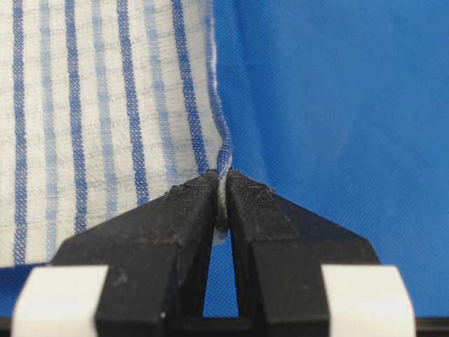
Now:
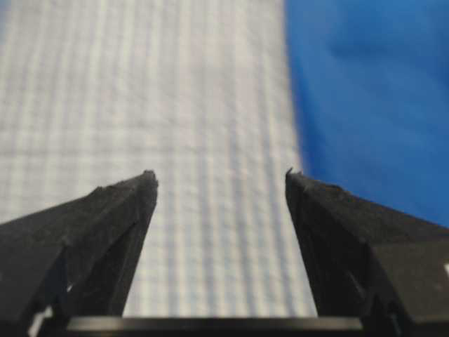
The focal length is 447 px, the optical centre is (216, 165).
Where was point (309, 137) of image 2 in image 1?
out of view
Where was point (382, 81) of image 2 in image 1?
out of view
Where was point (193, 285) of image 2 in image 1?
[57, 150]
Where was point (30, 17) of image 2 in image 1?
out of view
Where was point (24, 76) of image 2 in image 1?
out of view
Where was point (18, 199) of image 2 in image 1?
out of view
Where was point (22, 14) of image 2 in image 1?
out of view
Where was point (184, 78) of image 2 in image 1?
out of view
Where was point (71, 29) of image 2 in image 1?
out of view
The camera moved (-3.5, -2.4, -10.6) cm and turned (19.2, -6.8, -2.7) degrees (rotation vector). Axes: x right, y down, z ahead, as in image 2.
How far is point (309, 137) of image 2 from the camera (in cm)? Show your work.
Match in image 1: out of view, so can't triangulate
Estimated depth ≈ 38.0 cm
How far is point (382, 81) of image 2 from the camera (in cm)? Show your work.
Match in image 1: out of view, so can't triangulate
Estimated depth ≈ 41.1 cm
